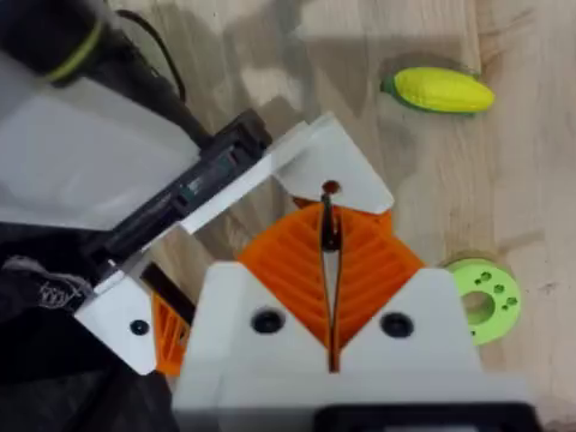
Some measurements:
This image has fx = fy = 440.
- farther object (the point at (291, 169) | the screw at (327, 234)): the point at (291, 169)
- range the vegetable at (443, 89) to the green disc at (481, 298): 8.1 inches
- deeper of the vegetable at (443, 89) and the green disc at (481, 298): the green disc
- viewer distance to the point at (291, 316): 5.4 inches
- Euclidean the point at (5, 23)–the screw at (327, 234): 4.8 inches
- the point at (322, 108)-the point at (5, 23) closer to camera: the point at (5, 23)
